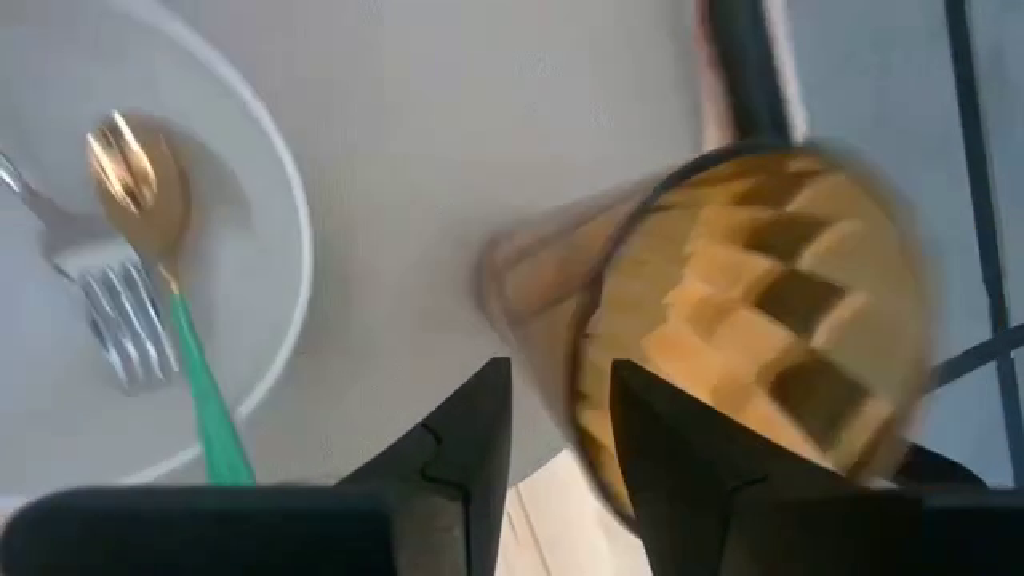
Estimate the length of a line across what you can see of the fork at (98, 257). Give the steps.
True size: about 2.4 cm
Edge pixels: (65, 277), (125, 243)
Apparent size = sqrt((125 - 65)^2 + (277 - 243)^2) = 69 px
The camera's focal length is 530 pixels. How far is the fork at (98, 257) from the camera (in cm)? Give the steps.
Depth = focal length * true size / apparent size = 530 * 2.4 / 69 = 18.4 cm
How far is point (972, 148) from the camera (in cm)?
138.0
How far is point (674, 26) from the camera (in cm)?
25.1
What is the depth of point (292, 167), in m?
0.215
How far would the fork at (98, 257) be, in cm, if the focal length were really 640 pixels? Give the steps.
Depth = focal length * true size / apparent size = 640 * 2.4 / 69 = 22.3 cm
